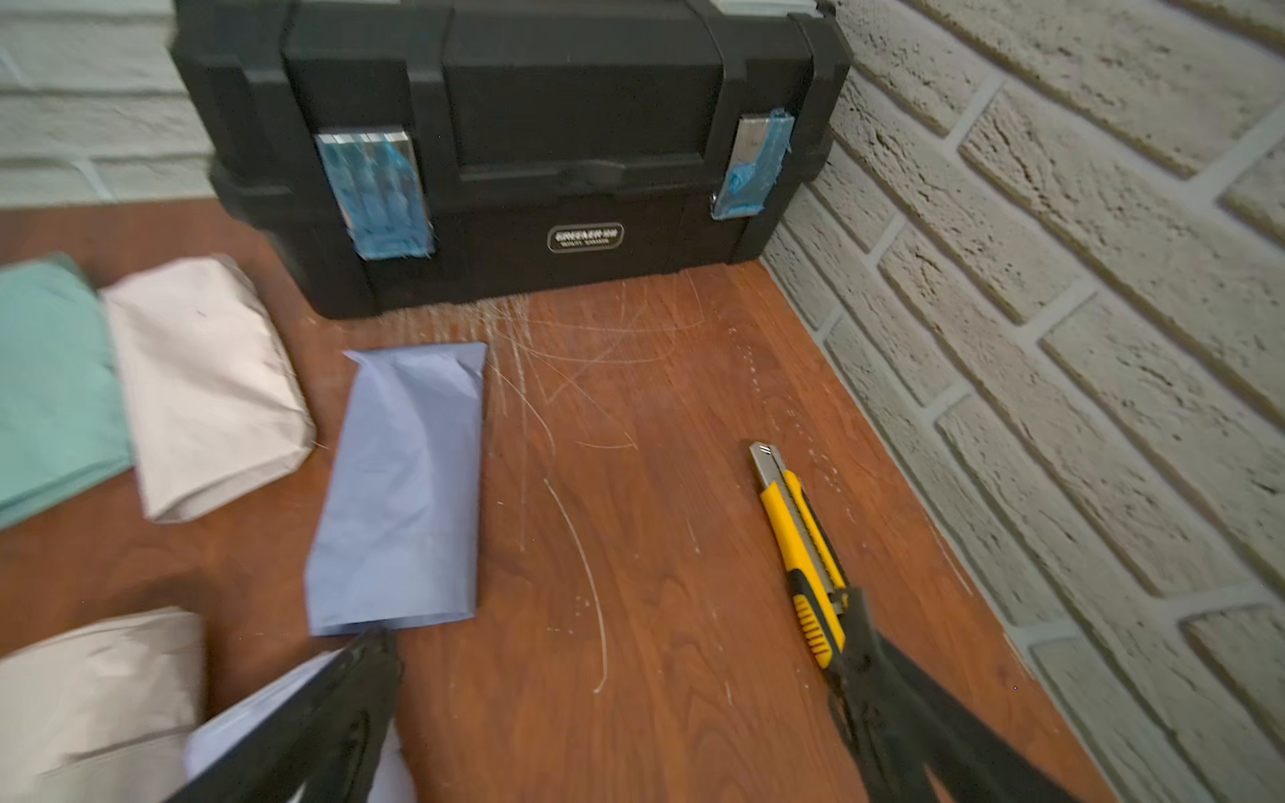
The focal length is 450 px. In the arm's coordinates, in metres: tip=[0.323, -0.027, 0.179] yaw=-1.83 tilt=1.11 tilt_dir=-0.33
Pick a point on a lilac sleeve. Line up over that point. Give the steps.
Lilac sleeve: at (407, 494)
Spot straight below the gripper: (582, 713)
Error right in the image ≈ -0.105 m
Error up in the image ≈ 0.091 m
Image right, in the arm's axes = (cos(yaw), sin(yaw)) = (cos(-1.83), sin(-1.83)) = (-0.256, -0.967)
Image up, in the arm's axes = (-sin(yaw), cos(yaw)) = (0.967, -0.256)
Move = error right × image right + error up × image up = -0.105 × (-0.256, -0.967) + 0.091 × (0.967, -0.256) = (0.115, 0.078) m
Target = tip + move = (0.323, -0.027) + (0.115, 0.078) = (0.438, 0.051) m
Distance to move = √(0.115² + 0.078²) = 0.139 m
Lined up before moving (within 0.02 m)? 0.139 ≥ 0.02, so no
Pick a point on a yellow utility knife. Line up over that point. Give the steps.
Yellow utility knife: at (800, 549)
Spot straight below the gripper: (582, 713)
Error right in the image ≈ 0.130 m
Error up in the image ≈ 0.082 m
Image right, in the arm's axes = (cos(yaw), sin(yaw)) = (cos(-1.83), sin(-1.83)) = (-0.256, -0.967)
Image up, in the arm's axes = (-sin(yaw), cos(yaw)) = (0.967, -0.256)
Move = error right × image right + error up × image up = 0.130 × (-0.256, -0.967) + 0.082 × (0.967, -0.256) = (0.046, -0.147) m
Target = tip + move = (0.323, -0.027) + (0.046, -0.147) = (0.369, -0.174) m
Distance to move = √(0.046² + (-0.147)²) = 0.154 m
Lined up before moving (within 0.02 m)? 0.154 ≥ 0.02, so no
